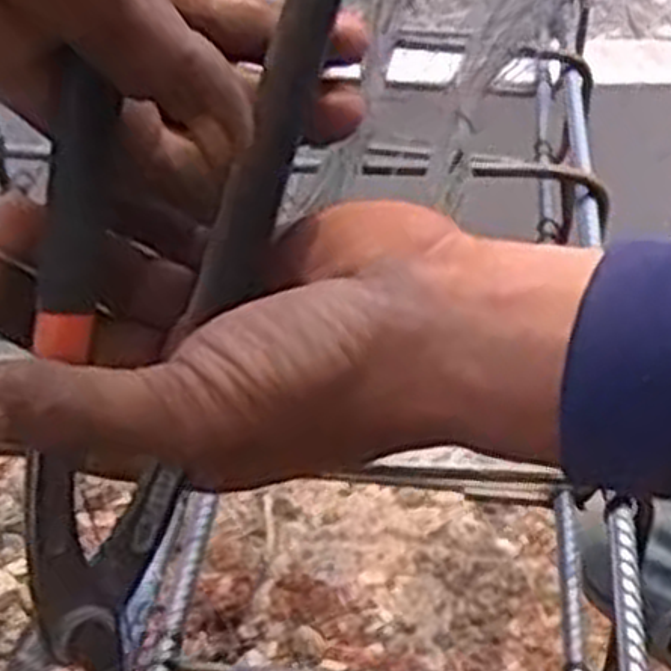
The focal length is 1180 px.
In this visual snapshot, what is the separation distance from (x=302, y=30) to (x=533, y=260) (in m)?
0.086

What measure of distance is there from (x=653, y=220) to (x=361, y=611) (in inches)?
16.67

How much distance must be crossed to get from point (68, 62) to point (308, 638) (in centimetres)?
49.1

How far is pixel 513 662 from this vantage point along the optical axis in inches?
27.36

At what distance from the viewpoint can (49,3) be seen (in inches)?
10.70

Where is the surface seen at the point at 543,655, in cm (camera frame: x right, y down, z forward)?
(12.7, 19.6, 69.7)

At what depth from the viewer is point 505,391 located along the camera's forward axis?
11.06 inches

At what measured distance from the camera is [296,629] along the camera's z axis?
72.0cm

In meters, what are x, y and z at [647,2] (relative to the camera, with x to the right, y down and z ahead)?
(0.421, -0.445, 1.604)

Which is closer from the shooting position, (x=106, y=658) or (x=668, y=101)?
(x=106, y=658)

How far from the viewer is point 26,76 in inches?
11.63

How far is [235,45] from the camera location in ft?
1.129

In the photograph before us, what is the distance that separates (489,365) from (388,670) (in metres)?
0.455

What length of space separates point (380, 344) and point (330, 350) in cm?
1.2

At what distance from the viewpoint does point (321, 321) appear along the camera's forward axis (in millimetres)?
291

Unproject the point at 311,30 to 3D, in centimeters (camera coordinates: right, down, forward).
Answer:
(-0.5, -7.9, 32.2)

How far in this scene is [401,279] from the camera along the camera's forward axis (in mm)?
299

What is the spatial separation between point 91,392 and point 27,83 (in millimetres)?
75

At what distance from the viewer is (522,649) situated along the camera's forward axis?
701 mm
